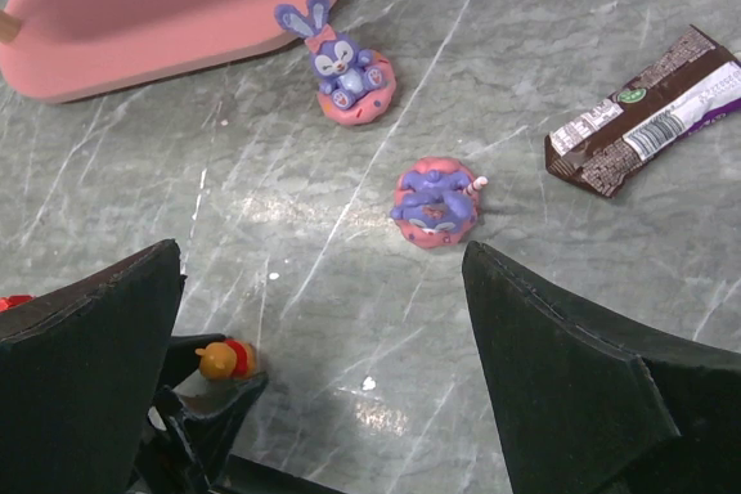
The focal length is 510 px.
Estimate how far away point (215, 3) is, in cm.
43.8
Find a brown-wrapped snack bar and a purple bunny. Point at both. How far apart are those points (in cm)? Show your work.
Brown-wrapped snack bar: pixel (687, 90), depth ≈ 30.1 cm
Purple bunny: pixel (345, 68), depth ≈ 36.9 cm
Difference across the image ≈ 20.7 cm
Depth difference = 36.9 − 30.1 = 6.8 cm
Total distance = √(difference across the image² + depth difference²) = √(20.7² + 6.8²) = 21.8 cm
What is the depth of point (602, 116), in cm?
31.3
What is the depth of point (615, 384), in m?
0.066
